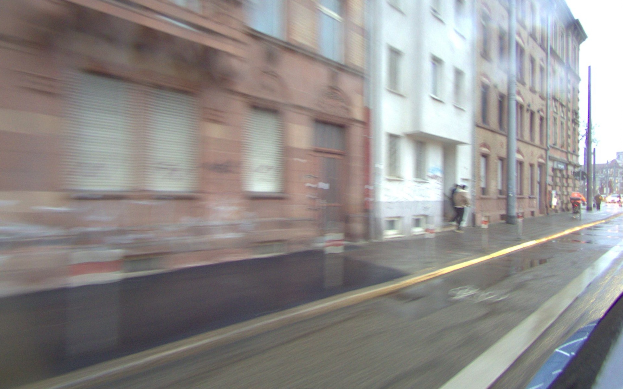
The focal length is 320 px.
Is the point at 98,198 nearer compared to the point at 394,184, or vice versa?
the point at 98,198

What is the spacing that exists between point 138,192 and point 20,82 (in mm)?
2169

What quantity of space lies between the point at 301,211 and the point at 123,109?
4314mm

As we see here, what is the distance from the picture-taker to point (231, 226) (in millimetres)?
6721

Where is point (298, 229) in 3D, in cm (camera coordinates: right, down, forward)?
(-22, 91, 786)

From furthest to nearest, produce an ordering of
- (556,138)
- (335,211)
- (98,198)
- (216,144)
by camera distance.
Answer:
(556,138) → (335,211) → (216,144) → (98,198)

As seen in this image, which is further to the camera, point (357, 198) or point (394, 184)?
point (394, 184)

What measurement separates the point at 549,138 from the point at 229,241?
2490 cm

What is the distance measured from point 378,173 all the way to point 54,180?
7.83 meters

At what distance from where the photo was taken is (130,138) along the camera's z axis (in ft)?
19.1

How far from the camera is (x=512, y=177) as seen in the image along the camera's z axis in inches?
616

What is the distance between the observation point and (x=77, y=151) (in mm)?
5266

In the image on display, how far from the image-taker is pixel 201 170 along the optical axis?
643cm

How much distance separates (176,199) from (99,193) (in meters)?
1.26

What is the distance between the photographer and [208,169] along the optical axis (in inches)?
254

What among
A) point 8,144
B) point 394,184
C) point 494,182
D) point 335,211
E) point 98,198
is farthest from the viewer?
point 494,182

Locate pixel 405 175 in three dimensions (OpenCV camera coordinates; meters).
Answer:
(3.36, -0.50, 11.03)

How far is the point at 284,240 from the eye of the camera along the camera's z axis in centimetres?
760

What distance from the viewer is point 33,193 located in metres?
4.74

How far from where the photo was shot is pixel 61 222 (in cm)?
493

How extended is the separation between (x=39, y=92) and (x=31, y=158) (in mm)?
943

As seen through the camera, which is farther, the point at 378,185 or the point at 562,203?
the point at 562,203

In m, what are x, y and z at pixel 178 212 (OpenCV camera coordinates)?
(-2.45, 0.40, 6.14)
